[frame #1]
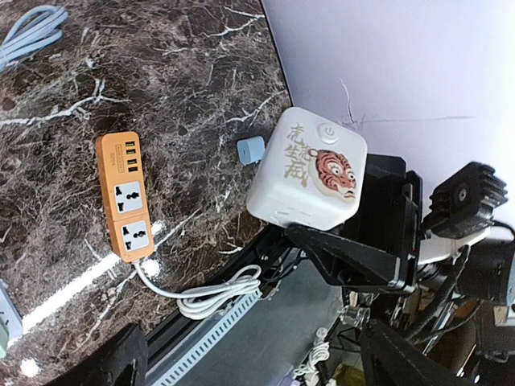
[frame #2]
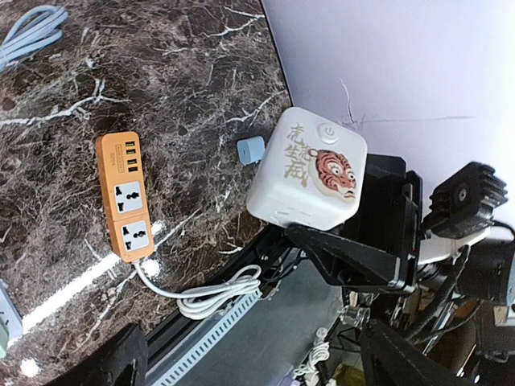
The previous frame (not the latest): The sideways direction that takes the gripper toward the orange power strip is left.
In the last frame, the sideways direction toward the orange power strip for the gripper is left.
